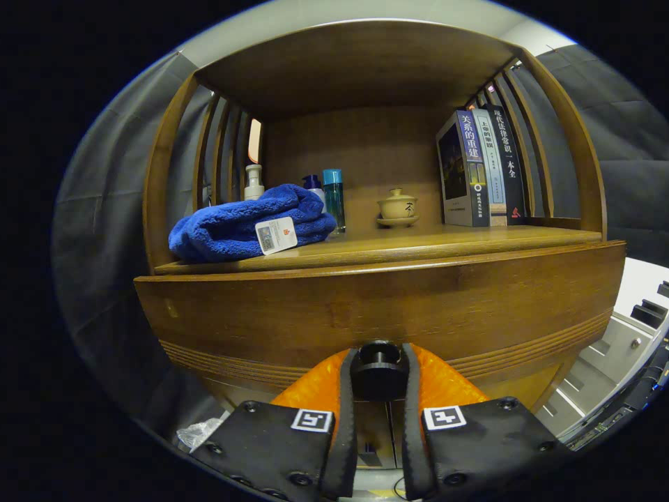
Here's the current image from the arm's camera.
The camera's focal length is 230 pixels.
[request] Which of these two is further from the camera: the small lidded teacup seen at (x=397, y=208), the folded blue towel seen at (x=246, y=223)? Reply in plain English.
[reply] From the camera's viewpoint, the farther of the small lidded teacup seen at (x=397, y=208) and the folded blue towel seen at (x=246, y=223) is the small lidded teacup.
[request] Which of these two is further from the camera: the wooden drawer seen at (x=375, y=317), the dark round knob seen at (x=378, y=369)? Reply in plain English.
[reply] From the camera's viewpoint, the farther of the wooden drawer seen at (x=375, y=317) and the dark round knob seen at (x=378, y=369) is the wooden drawer.
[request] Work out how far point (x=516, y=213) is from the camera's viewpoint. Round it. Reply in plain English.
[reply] The estimated depth of point (x=516, y=213) from the camera is 0.29 meters.
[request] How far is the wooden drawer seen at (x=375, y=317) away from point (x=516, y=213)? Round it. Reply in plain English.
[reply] The wooden drawer seen at (x=375, y=317) and point (x=516, y=213) are 0.33 meters apart.
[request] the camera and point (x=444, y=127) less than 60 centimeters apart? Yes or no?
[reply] Yes.
